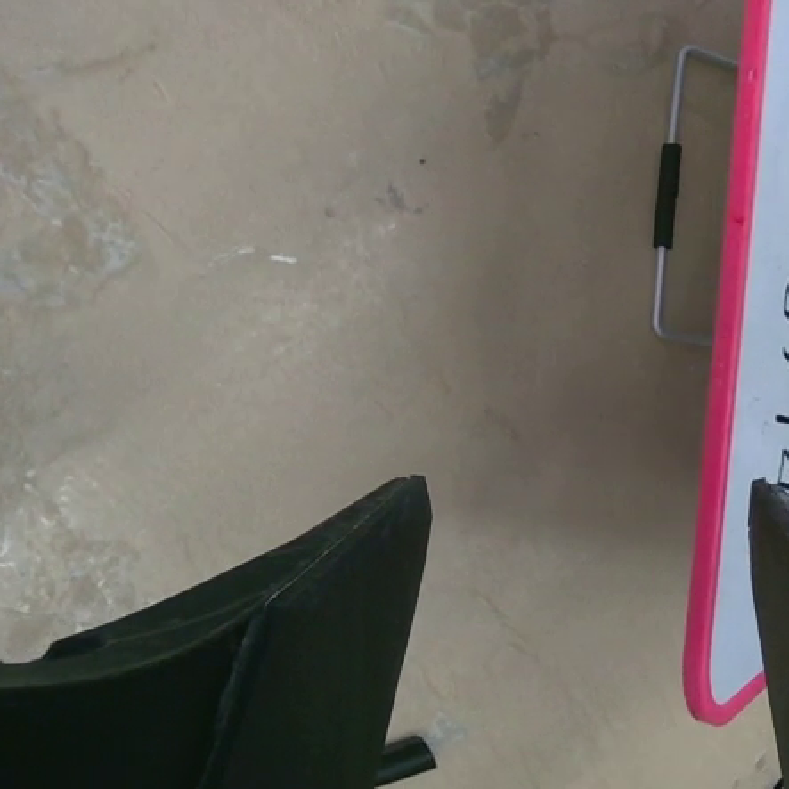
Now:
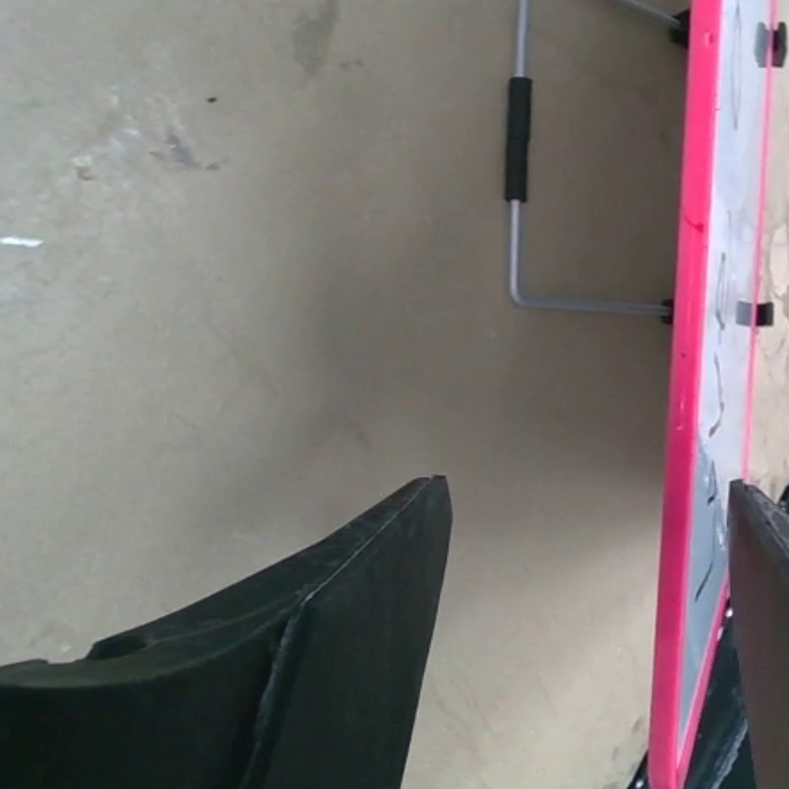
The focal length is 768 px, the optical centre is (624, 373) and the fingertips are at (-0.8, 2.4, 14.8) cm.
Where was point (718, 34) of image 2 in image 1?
[762, 72]
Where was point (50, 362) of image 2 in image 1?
[293, 347]
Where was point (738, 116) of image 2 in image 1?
out of view
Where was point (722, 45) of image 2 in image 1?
[768, 81]
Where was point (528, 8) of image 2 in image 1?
[681, 87]
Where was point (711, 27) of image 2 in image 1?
[755, 66]
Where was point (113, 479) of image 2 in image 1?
[324, 442]
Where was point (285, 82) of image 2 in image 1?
[478, 148]
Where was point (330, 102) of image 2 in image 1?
[511, 163]
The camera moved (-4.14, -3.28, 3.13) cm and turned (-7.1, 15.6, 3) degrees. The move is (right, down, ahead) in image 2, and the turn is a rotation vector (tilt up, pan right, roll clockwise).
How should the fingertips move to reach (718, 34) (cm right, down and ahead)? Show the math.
Match in image 1: (762, 72)
Lens distortion: small
Corrected for the turn = (762, 72) rotated by (7.1, -15.6, -3) degrees = (534, -43)
Parallax in x = 534 − 718 = -184 px
Pixels from centre = 534 − 624 = -90 px
Depth = (focal length × move right − pixels from centre × move ahead) / parallax = (768 × (-4.14) − (-90) × 3.13) / (-184) = (-3179.52 − (-281.7)) / (-184) = -2897.82 / (-184) = 15.7 cm
Right of the camera = (x − centre x) × depth / focal length = (718 − 624) × 15.7 / 768 = 1.9 cm
Down from the camera = (y − centre y) × depth / focal length = (34 − 373) × 15.7 / 768 = -6.9 cm
From the fingertips = (right, down, depth) − fingertips = (1.9, -6.9, 15.7) − (-0.8, 2.4, 14.8) = (2.7, -9.3, 0.9) cm
Between the fingers? no
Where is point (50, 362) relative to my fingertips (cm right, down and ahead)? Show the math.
Match in image 1: (293, 347)
Lens distortion: small
Corrected for the turn = (293, 347) rotated by (7.1, -15.6, -3) degrees = (-6, 264)
Parallax in y = 264 − 362 = -98 px
Pixels from centre = 264 − 373 = -109 px
Depth = (focal length × move down − pixels from centre × move ahead) / parallax = (768 × (-3.28) − (-109) × 3.13) / (-98) = (-2519.04 − (-341.17)) / (-98) = -2177.87 / (-98) = 22.2 cm
Right of the camera ≈ -16.8 cm
Down from the camera ≈ -0.3 cm
From the fingertips = (right, down, depth) − fingertips = (-16.8, -0.3, 22.2) − (-0.8, 2.4, 14.8) = (-16.0, -2.7, 7.4) cm
Between the fingers? no
